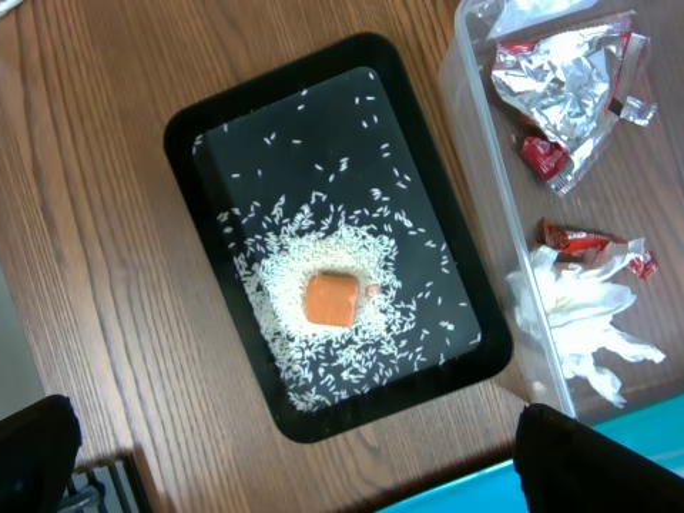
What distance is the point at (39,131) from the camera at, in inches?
Around 14.7 in.

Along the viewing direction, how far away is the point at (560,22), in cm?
Close to 37.3 cm.

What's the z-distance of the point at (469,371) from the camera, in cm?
Around 38.1 cm.

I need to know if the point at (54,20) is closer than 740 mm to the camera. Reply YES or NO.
YES.

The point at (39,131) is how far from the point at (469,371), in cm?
41.3 cm

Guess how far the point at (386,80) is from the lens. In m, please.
Estimated at 0.375 m.

